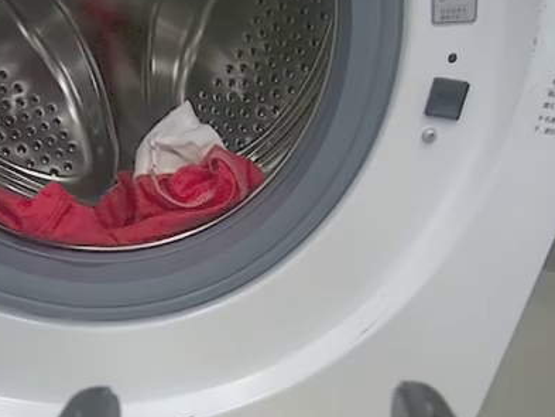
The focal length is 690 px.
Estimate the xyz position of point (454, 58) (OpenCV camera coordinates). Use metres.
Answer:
(0.100, -0.082, 0.412)

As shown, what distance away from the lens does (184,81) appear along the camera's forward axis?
2.421ft

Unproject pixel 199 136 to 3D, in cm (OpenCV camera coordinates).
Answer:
(-5.7, -5.1, 52.3)

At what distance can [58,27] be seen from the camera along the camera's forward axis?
720 millimetres

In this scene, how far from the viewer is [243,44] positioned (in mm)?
733

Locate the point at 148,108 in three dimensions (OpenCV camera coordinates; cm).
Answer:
(-13.4, -10.1, 74.5)

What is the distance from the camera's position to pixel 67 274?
1.428ft

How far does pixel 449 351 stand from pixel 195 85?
399mm

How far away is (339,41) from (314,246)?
0.404 ft

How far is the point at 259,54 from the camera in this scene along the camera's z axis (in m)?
0.736

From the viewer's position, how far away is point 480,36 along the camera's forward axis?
41.0 cm

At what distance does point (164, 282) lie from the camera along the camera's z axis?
1.429 feet

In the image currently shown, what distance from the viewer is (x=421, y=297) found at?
45.1cm

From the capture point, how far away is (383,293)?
1.501 ft
